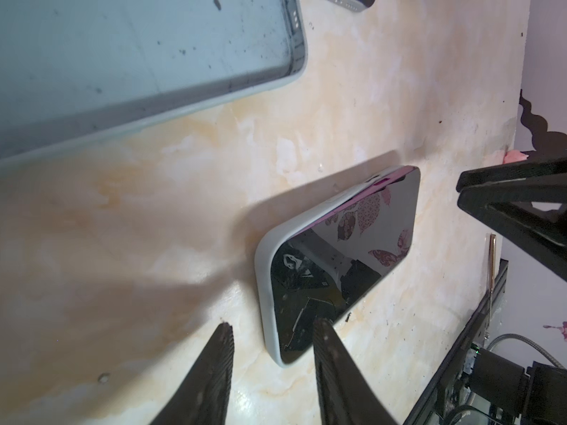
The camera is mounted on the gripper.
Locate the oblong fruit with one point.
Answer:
not in this picture
Which is the closer of the two, the spot at pixel (100, 392) or the spot at pixel (281, 161)?
Answer:
the spot at pixel (100, 392)
Does the spot at pixel (62, 215) appear closer to the camera than the spot at pixel (385, 295) in this picture? True or false?
Answer:
true
Find a pale grey phone case. Give the pixel, then the depth in m.
Answer:
(265, 257), 0.108 m
